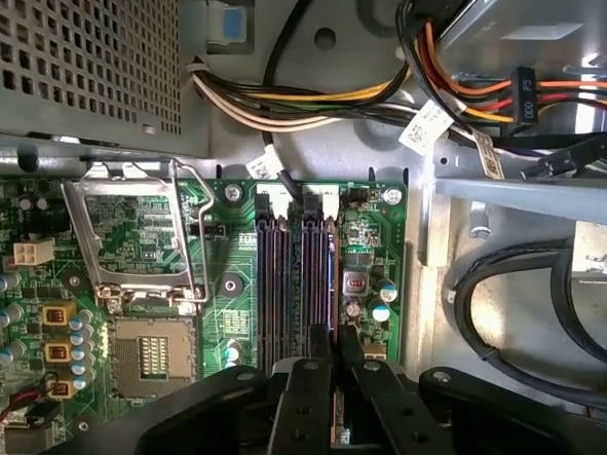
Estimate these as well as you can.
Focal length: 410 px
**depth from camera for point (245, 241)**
187 mm

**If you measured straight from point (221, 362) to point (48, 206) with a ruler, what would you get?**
106 mm

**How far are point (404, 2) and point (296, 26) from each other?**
75 mm

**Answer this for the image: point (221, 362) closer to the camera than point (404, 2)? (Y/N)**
N

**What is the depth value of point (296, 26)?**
182 mm

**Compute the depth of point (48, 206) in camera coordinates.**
181 mm

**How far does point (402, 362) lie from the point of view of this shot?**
203 mm

